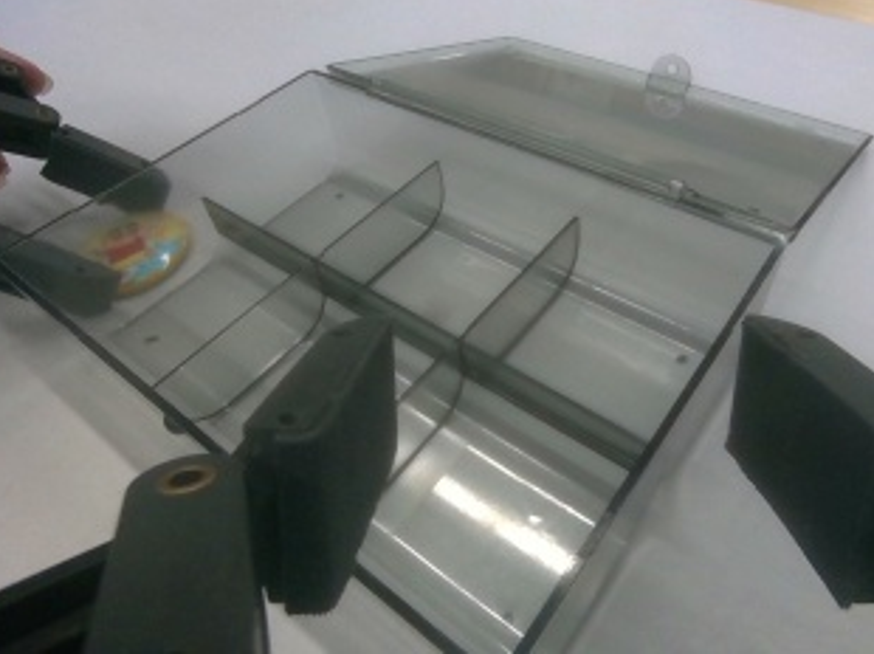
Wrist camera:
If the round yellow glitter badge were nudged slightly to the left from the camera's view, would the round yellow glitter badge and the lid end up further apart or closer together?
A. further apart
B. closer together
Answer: A
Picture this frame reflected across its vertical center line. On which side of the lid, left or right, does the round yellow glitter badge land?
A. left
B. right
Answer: B
